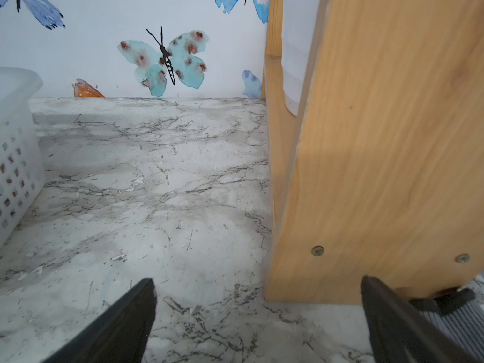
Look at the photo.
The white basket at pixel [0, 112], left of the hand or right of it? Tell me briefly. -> The answer is left.
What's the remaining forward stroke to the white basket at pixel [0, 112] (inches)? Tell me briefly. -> Roughly 3.6 inches.
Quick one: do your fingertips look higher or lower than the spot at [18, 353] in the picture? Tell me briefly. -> The fingertips are higher in the picture.
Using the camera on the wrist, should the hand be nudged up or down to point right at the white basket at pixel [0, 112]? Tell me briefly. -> It has to go up to point at the white basket at pixel [0, 112].
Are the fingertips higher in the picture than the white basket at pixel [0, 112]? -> No.
